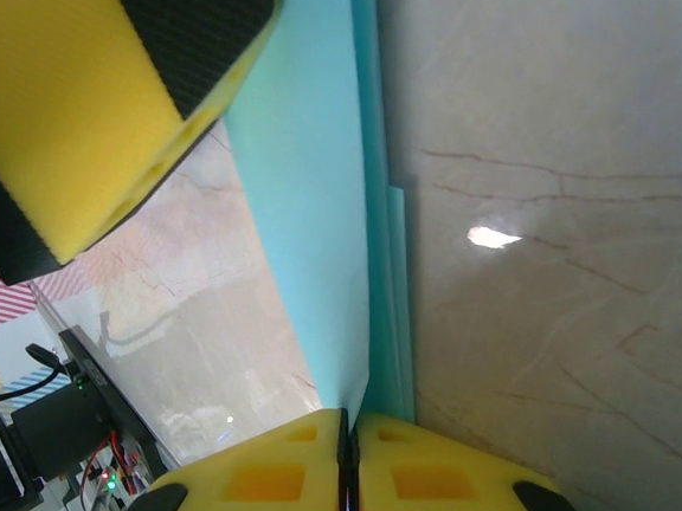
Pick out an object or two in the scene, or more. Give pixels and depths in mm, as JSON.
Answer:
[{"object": "sheet", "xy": [313, 209], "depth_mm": 79}]

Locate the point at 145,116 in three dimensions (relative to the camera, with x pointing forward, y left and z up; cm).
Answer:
(6.6, 2.8, 2.0)

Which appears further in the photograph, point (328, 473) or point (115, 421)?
point (115, 421)

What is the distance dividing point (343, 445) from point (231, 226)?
0.055m

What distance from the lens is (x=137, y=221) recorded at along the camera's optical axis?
0.158m

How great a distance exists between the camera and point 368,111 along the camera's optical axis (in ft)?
0.203

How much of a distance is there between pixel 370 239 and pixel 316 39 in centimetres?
2.9

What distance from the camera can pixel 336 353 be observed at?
9.1 centimetres

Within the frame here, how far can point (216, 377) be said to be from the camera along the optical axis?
0.528ft

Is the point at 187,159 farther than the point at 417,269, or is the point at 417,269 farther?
the point at 187,159

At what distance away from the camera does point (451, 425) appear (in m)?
0.077

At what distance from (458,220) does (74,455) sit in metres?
0.405

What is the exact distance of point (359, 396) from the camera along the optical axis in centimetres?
8.8

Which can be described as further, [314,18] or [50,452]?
[50,452]

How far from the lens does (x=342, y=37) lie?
0.059 metres

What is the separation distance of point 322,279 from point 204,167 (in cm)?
4.3

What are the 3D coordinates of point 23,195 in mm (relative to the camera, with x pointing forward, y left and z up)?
(76, 52, 10)

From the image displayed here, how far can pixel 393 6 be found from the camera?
0.055 meters
